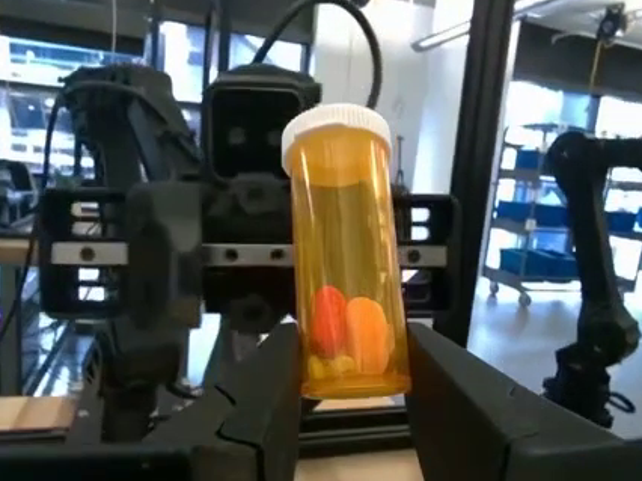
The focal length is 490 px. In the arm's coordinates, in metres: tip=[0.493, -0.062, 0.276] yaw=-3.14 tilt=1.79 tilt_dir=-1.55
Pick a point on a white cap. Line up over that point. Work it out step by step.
White cap: at (350, 115)
Where the gripper would land: (348, 347)
Gap right in the image ≈ -0.003 m
Gap up in the image ≈ 0.011 m
Image right, in the arm's axes = (cos(yaw), sin(yaw)) = (cos(-3.14), sin(-3.14)) = (-1.000, -0.002)
Image up, in the arm's axes = (-sin(yaw), cos(yaw)) = (0.002, -1.000)
Move = gap right * image right + gap up * image up = -0.003 * (-1.000, -0.002) + 0.011 * (0.002, -1.000) = (0.003, -0.011) m
Target = tip + move = (0.493, -0.062) + (0.003, -0.011) = (0.496, -0.073) m
Length of the move = sqrt(0.003^2 + (-0.011)^2) = 0.011 m
Lined up already (within 0.02 m)? 0.011 < 0.02, so yes
